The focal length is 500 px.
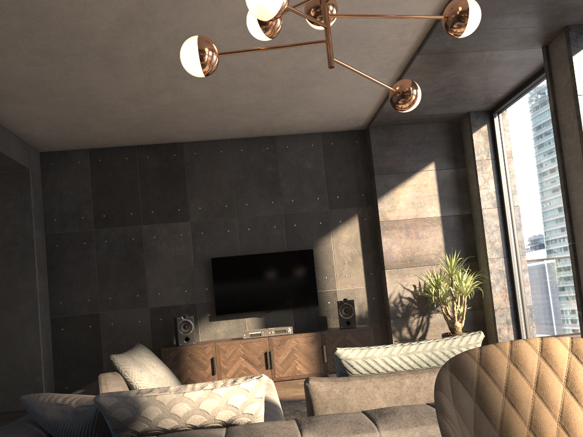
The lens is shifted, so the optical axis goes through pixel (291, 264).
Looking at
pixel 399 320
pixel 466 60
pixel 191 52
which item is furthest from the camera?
pixel 399 320

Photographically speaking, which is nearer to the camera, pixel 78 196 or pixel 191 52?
pixel 191 52

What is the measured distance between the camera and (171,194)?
20.6 ft

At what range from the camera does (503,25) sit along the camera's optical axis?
411cm

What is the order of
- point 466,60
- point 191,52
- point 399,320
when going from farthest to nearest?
point 399,320, point 466,60, point 191,52

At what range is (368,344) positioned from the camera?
5.79 m

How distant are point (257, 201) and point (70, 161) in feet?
7.68

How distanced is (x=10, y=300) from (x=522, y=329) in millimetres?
5928

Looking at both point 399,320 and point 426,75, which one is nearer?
point 426,75

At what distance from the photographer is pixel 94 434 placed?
1619 millimetres

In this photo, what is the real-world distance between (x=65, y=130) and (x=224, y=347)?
2991mm

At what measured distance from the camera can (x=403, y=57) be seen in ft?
15.1

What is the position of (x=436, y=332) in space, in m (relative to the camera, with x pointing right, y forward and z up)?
(1.79, 6.20, -0.83)

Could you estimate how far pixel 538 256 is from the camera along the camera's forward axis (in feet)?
17.9

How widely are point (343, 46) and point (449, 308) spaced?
3187 mm

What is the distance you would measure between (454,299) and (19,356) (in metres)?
4.98

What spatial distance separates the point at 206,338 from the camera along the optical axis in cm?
617

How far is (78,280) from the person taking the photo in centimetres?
611

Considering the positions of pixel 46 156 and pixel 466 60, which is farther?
pixel 46 156

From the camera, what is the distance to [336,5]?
2808 millimetres

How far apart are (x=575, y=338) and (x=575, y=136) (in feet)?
13.1

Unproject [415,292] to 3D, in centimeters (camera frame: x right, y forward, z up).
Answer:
(154, 622, -34)

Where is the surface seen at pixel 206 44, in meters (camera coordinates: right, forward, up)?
(-0.40, 2.40, 1.05)
